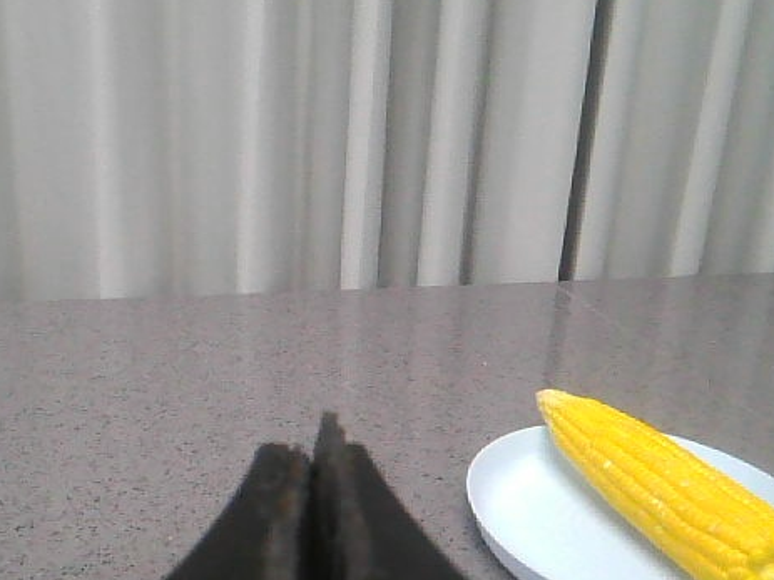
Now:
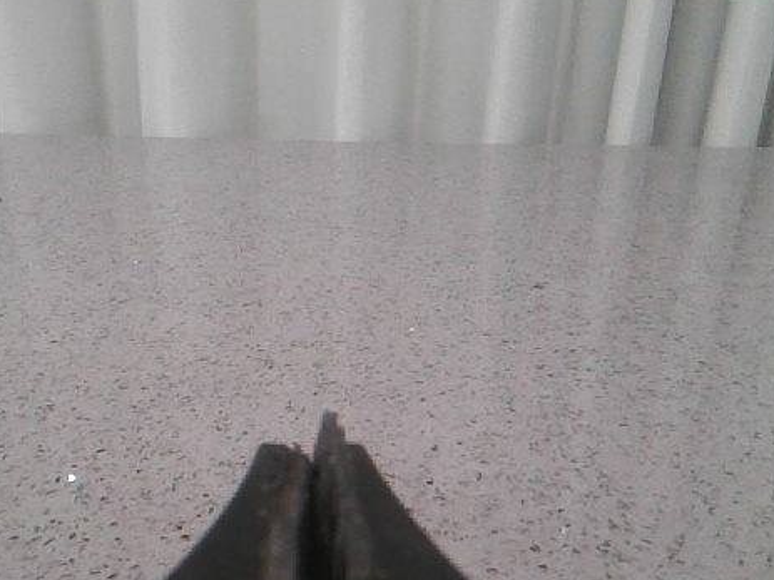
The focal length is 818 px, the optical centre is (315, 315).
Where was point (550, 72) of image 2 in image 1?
[289, 231]
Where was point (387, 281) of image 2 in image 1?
[148, 481]
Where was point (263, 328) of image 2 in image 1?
[35, 555]
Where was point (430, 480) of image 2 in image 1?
out of view
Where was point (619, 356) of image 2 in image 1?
hidden
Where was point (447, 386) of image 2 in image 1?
out of view
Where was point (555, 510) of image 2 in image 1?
out of view
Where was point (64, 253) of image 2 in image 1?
out of view
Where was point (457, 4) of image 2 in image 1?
[203, 176]
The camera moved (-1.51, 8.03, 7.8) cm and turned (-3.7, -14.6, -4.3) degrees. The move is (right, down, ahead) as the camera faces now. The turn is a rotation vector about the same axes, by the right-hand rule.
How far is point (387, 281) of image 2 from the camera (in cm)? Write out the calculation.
Match in image 1: (148, 481)
Lens distortion: small
Corrected for the turn = (148, 481) rotated by (3.7, 14.6, 4.3) degrees = (350, 419)
Shift in y = 419 - 281 = 138 px
Pixels from centre = 419 - 315 = 104 px
Depth = (focal length * move down - pixels from centre * move ahead) / shift = (818 * 8.03 - 104 * 7.8) / 138 = (6568.54 - 811.2) / 138 = 5757.34 / 138 = 41.7 cm
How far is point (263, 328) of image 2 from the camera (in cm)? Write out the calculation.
Match in image 1: (35, 555)
Lens distortion: small
Corrected for the turn = (35, 555) rotated by (3.7, 14.6, 4.3) degrees = (242, 475)
Shift in y = 475 - 328 = 147 px
Pixels from centre = 475 - 315 = 160 px
Depth = (focal length * move down - pixels from centre * move ahead) / shift = (818 * 8.03 - 160 * 7.8) / 147 = (6568.54 - 1248) / 147 = 5320.54 / 147 = 36.2 cm
